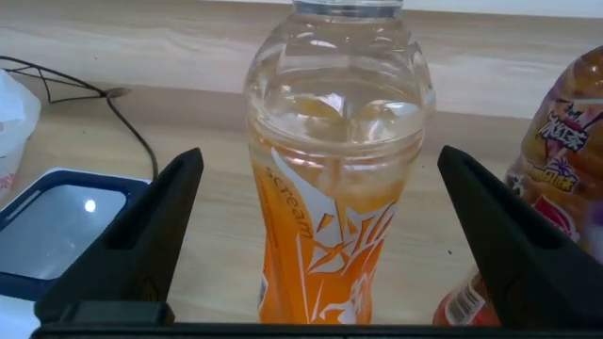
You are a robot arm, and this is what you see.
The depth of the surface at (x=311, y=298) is 13.5 centimeters.
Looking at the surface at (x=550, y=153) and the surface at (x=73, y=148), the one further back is the surface at (x=73, y=148).
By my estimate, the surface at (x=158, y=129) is 38.1 centimeters from the camera.
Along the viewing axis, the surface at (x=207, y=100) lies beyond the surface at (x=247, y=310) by 24.3 centimeters.
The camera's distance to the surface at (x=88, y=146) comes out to 36.5 centimeters.
